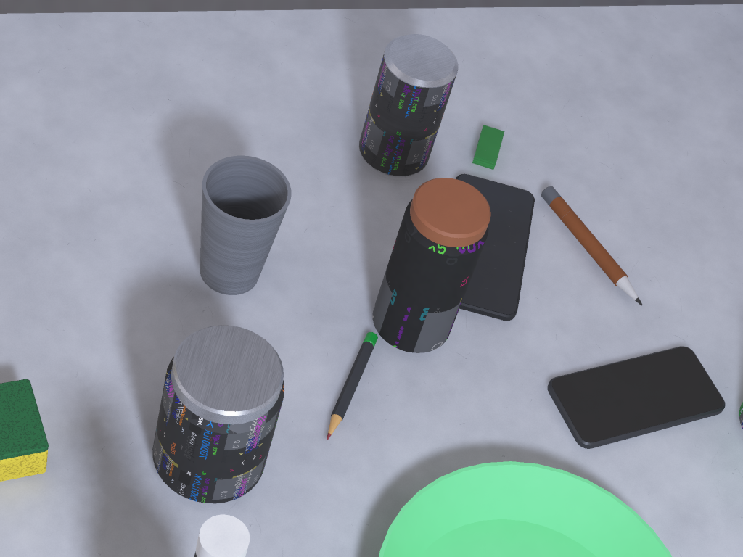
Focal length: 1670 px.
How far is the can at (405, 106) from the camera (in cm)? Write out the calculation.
Real span: about 13.3 cm
Opposite edges: (384, 173), (429, 36)
Apparent span = sqrt((429 - 384)^2 + (173 - 36)^2) = 144 px
Distance = focal length * real span / apparent span = 1670 * 13.3 / 144 = 154.2 cm
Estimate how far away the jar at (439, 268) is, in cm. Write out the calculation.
Real span: about 6.5 cm
Opposite edges: (393, 251), (469, 279)
Apparent span = sqrt((469 - 393)^2 + (279 - 251)^2) = 81 px
Distance = focal length * real span / apparent span = 1670 * 6.5 / 81 = 134.0 cm
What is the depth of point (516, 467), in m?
1.289
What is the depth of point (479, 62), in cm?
164.4
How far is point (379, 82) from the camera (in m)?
1.461
